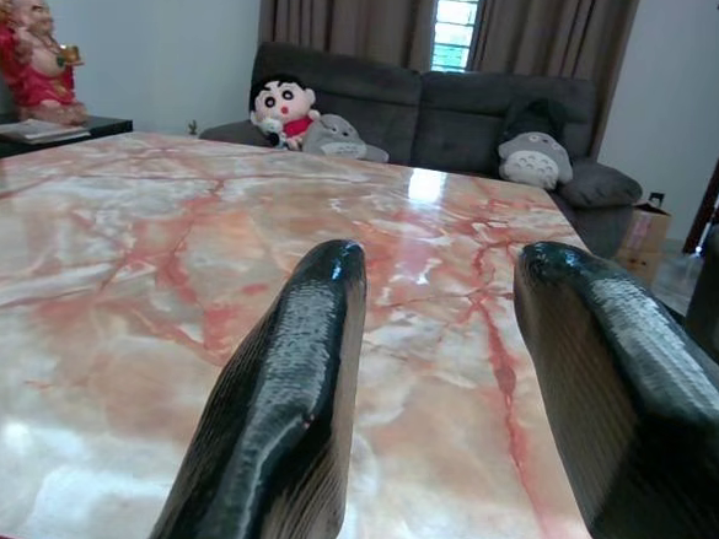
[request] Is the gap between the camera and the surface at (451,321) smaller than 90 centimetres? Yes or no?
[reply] yes
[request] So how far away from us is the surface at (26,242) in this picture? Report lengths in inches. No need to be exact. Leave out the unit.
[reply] 19
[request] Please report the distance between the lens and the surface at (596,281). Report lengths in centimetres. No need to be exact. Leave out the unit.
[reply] 7
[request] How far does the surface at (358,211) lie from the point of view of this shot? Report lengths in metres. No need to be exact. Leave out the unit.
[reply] 0.66
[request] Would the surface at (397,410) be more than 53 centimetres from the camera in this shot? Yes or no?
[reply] no
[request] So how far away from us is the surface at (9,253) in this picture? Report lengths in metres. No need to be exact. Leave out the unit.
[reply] 0.45
